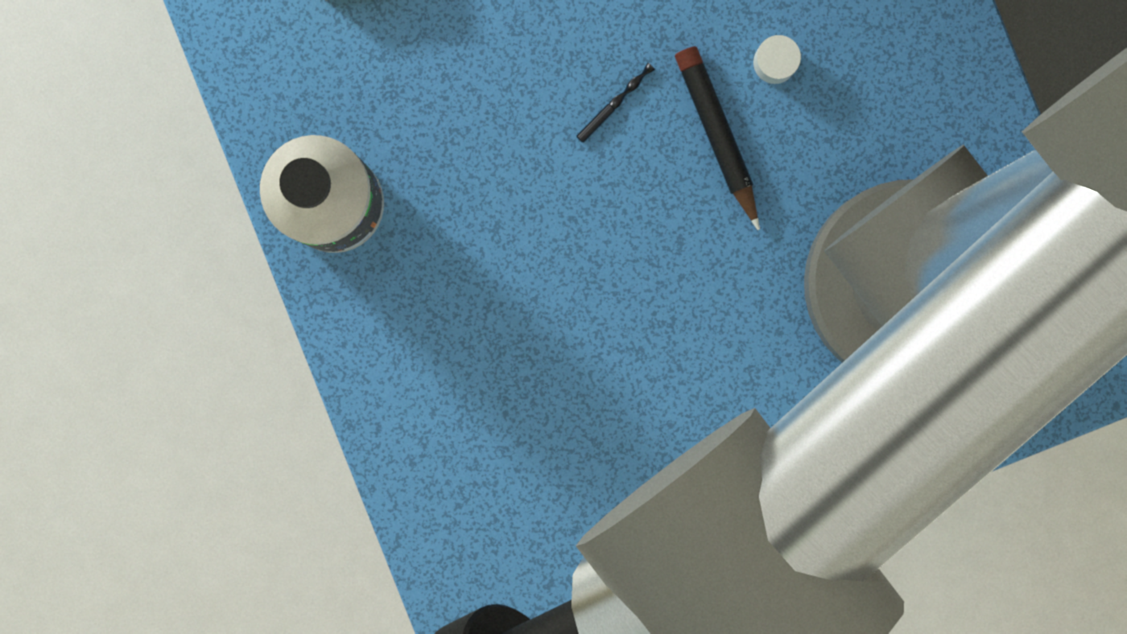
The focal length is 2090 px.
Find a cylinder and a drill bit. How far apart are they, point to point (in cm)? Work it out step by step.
Cylinder: at (777, 59), depth: about 140.5 cm
Drill bit: at (613, 105), depth: about 142.5 cm
Offset in the image plane: about 11.4 cm
Depth offset = 142.5 - 140.5 = 2.0 cm
Total distance = sqrt(offset in the image plane^2 + depth offset^2) = sqrt(11.4^2 + 2.0^2) = 11.6 cm
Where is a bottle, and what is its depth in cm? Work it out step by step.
Location: (321, 194)
Edge pixels: (283, 233), (359, 158)
Size in the image = sqrt((359 - 283)^2 + (233 - 158)^2) = 107 px
Actual size: about 6.6 cm
Distance from the camera = focal length * actual size / size in the image = 2090 * 6.6 / 107 = 128.9 cm
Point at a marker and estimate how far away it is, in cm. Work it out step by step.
Location: (717, 129)
Edge pixels: (684, 49), (758, 228)
Size in the image = sqrt((758 - 684)^2 + (228 - 49)^2) = 194 px
Actual size: about 13.1 cm
Distance from the camera = focal length * actual size / size in the image = 2090 * 13.1 / 194 = 141.1 cm
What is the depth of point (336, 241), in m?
1.34
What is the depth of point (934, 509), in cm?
92.4
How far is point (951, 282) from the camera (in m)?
0.91
